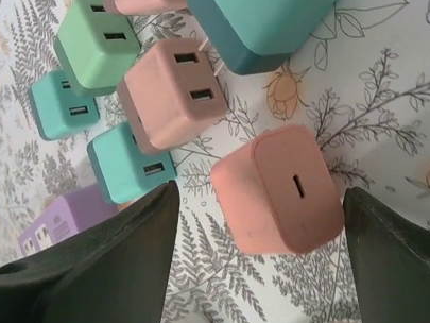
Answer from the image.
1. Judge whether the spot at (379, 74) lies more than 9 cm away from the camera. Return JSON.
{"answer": true}
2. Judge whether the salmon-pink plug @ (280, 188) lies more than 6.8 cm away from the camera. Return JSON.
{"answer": true}
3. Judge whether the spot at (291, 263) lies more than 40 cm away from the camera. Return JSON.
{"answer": false}
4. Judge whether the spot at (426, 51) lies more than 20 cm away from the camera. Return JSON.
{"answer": false}
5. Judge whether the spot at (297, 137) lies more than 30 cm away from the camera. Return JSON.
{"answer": false}
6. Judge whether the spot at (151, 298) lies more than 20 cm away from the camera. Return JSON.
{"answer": false}
